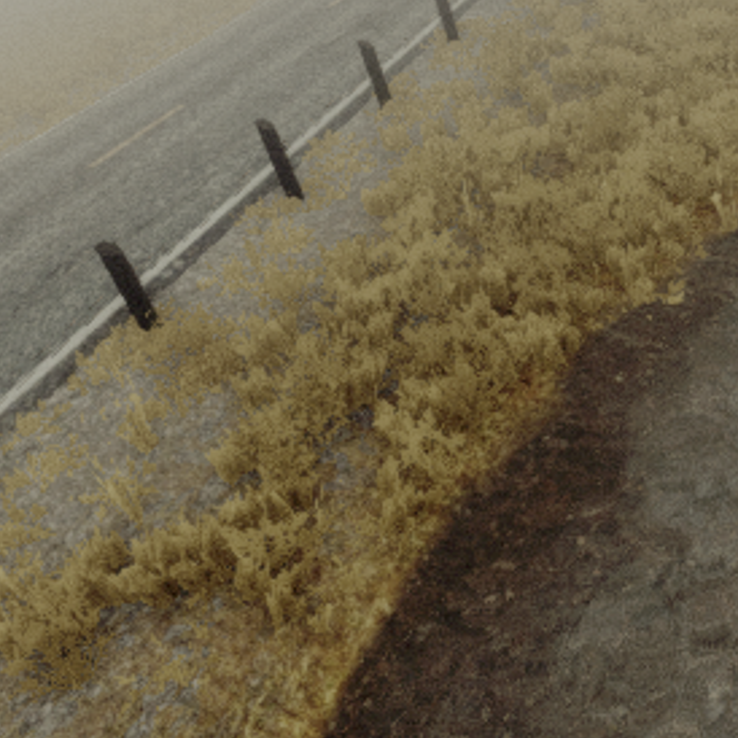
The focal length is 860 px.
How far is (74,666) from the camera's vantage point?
5.39m

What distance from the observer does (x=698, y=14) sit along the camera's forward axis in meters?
9.56

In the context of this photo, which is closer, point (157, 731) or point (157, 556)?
point (157, 731)

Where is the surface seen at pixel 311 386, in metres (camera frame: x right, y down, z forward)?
(-0.38, 0.07, 6.38)

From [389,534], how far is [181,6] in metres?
22.9

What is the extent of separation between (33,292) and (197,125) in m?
4.53

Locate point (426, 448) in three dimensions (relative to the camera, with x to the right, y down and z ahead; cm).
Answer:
(40, 46, 569)

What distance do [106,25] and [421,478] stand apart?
79.6 feet

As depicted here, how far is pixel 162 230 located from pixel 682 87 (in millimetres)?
6105

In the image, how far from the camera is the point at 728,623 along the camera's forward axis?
4.42 metres

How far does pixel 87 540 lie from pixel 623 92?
704 centimetres

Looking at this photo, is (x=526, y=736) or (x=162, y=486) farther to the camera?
(x=162, y=486)

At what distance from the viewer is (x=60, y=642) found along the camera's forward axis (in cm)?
577

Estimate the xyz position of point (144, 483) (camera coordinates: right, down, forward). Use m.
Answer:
(-1.57, 0.75, 6.75)

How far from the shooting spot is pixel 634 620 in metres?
4.63

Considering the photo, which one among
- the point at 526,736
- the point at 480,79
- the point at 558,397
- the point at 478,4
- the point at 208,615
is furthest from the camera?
the point at 478,4

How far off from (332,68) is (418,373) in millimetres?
8775

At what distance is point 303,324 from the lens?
778cm

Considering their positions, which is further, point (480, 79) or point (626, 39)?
point (480, 79)

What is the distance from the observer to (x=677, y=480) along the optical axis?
520 centimetres

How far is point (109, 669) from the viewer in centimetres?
546

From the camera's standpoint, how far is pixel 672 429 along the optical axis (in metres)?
5.52

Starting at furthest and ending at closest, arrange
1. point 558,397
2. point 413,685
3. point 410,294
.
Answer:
1. point 410,294
2. point 558,397
3. point 413,685
